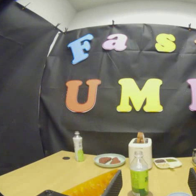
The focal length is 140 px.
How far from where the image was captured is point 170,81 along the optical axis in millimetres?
939

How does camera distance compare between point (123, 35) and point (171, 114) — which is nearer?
point (171, 114)

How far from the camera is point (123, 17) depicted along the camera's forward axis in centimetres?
123.1

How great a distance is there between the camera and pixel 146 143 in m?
0.737

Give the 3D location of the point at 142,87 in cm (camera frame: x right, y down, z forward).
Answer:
(33.6, -9.7, 99.4)

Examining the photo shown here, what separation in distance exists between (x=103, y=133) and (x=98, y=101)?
10.68 inches

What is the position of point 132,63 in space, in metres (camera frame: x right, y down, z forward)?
(0.264, -0.336, 1.081)

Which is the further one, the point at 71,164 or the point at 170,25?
the point at 170,25

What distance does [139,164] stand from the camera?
1.195ft

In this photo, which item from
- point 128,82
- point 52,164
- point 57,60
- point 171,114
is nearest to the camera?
point 52,164

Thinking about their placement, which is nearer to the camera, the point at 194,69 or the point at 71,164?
the point at 71,164

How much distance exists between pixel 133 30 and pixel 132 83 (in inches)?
25.90

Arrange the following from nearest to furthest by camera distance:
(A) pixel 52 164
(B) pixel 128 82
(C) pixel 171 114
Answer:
(A) pixel 52 164
(C) pixel 171 114
(B) pixel 128 82

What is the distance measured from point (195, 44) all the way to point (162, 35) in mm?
325

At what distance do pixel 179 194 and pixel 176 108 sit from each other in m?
0.772

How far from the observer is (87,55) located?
3.984 feet

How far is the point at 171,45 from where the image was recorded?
100.7cm

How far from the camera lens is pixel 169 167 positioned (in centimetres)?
56.0

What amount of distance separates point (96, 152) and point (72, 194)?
0.941 metres

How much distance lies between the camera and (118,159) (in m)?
0.758

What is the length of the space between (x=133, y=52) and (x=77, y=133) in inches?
33.92

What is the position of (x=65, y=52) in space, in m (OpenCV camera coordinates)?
(-0.371, -0.510, 1.270)

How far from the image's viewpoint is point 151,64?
1.028m
